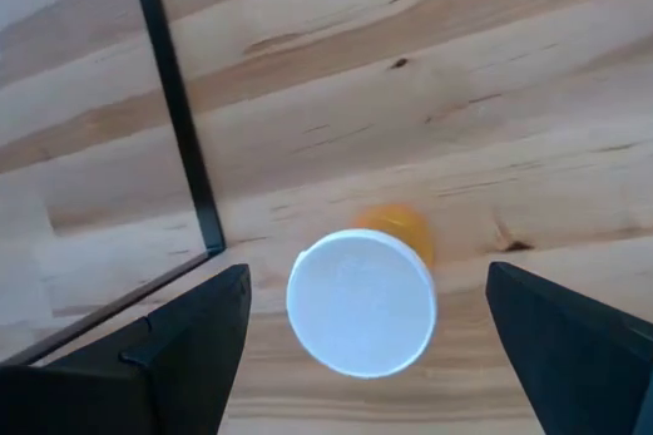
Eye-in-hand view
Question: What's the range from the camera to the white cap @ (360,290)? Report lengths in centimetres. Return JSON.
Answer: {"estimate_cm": 11.9}

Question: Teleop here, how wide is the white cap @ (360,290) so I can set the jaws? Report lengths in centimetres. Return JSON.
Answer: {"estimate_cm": 4.5}

